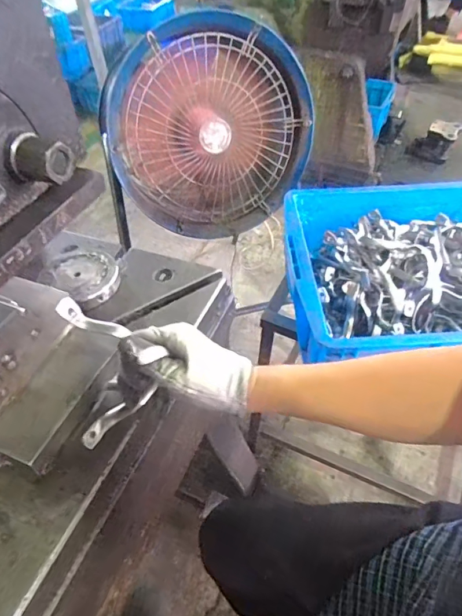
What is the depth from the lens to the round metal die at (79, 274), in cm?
53.1
